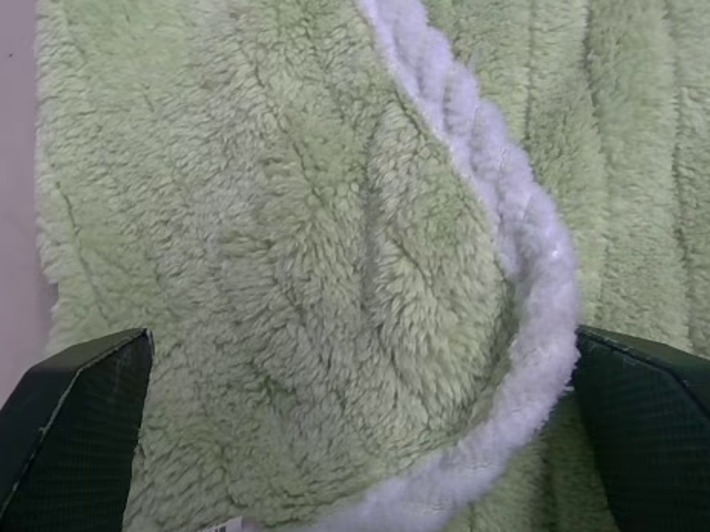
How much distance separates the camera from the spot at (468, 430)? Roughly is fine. It's about 3 in away.
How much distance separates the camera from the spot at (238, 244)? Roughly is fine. It's about 4 in away.
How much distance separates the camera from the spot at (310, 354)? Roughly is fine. It's about 4 in away.
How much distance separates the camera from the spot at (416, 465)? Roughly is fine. It's about 3 in away.
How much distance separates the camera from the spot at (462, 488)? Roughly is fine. It's about 3 in away.
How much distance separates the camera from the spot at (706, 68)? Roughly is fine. It's about 4 in away.
